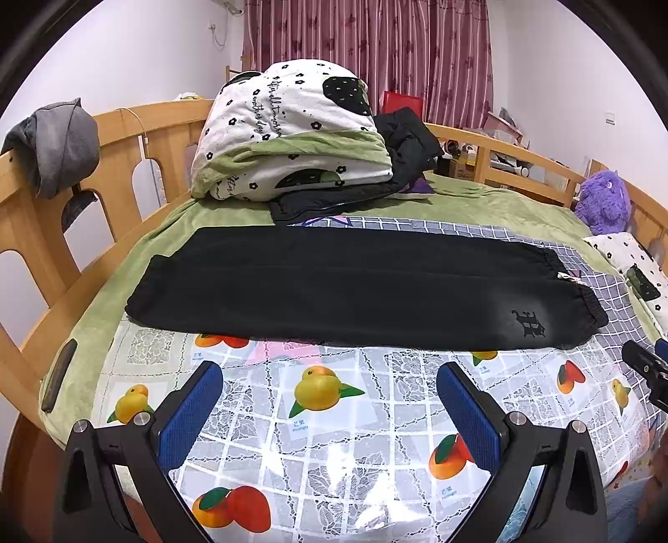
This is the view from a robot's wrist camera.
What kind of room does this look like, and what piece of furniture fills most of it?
It looks like a bedroom, mostly filled by a bed with a wooden frame.
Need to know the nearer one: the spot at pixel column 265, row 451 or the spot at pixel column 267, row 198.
Checking the spot at pixel column 265, row 451 against the spot at pixel column 267, row 198, the one with less depth is the spot at pixel column 265, row 451.
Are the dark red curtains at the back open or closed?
Closed
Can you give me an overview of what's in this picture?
A black garment with a small animal design near one end is laid out on a shiny fruit-patterned cover over a wooden-framed bed. Behind it are a bundled white, black and green quilt and some dark fabric, with a fuzzy purple item off to the right. Dark red patterned curtains hang at the back, and two black gripper arms with blue pads reach in from the bottom.
